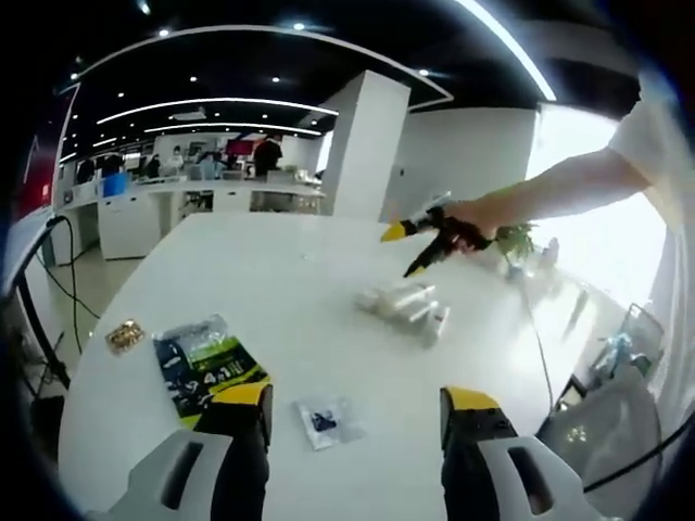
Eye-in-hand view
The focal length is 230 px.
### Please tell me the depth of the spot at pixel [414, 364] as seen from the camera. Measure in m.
0.309 m

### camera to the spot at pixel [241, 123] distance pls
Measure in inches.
154.8 in

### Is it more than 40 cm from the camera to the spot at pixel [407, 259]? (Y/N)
Y

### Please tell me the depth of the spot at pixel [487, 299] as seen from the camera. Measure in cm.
59.4 cm

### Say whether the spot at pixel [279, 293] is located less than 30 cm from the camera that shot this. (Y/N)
N

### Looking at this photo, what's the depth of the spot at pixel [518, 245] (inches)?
33.9 in

